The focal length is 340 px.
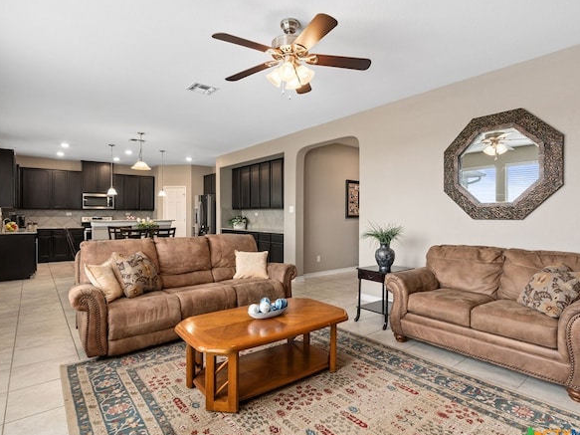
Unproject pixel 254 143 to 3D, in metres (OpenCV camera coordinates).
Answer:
(-0.75, -1.56, 7.19)

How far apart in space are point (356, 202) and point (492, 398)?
18.0 feet

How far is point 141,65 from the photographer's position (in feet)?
11.4

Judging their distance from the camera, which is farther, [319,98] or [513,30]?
[319,98]

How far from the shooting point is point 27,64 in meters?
3.44

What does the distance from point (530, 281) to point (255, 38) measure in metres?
3.10

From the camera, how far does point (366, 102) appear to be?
4510 mm

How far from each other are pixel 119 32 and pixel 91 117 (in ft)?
10.1

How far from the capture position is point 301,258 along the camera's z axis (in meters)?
6.40

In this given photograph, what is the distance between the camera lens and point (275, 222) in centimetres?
777

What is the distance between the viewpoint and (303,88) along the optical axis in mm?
3105

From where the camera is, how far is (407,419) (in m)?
2.06

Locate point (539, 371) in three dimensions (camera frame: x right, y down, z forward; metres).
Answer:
(1.79, 1.11, 2.40)

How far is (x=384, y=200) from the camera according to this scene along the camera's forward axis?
4640 mm

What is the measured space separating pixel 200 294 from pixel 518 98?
3.72 meters

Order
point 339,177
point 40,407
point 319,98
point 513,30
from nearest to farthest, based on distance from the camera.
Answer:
point 40,407
point 513,30
point 319,98
point 339,177

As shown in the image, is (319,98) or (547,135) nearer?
(547,135)

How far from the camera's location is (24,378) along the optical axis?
2598 millimetres

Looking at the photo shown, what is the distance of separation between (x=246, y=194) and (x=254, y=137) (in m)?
1.74

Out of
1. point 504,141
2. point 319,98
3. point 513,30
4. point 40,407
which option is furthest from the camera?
point 319,98

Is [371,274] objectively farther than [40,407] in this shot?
Yes

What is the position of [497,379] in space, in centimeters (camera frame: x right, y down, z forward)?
(159, 124, 257)

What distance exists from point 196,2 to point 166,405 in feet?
9.07
